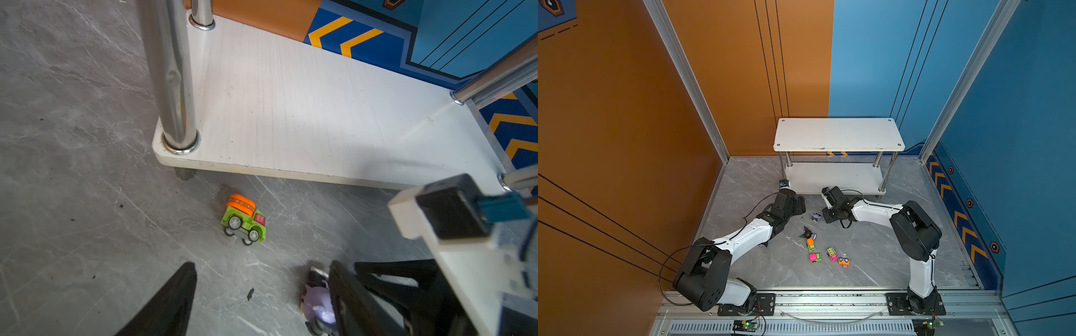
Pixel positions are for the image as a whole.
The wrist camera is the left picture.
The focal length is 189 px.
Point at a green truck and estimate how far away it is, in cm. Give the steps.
Position in the image: (243, 219)
Edges: (225, 211), (265, 231)
Size in the image = √((265 − 225)² + (231 − 211)²) = 45 px
True size ≈ 4.5 cm
Distance from the camera = focal length × true size / size in the image = 189 × 4.5 / 45 = 18.9 cm
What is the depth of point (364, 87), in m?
0.279
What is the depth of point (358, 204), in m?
0.271
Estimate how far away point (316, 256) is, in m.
0.224
